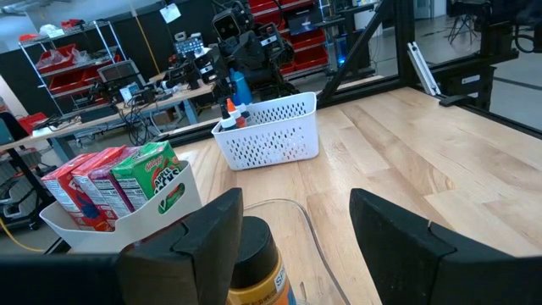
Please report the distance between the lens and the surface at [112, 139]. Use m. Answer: 3.93 m or so.
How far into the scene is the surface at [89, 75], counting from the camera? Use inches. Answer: 184 in, roughly.
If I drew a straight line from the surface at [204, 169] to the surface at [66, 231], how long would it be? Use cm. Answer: Approximately 26 cm.
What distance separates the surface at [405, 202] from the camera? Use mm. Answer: That's 340 mm.
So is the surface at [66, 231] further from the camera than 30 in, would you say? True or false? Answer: false
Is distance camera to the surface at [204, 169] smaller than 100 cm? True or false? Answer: true
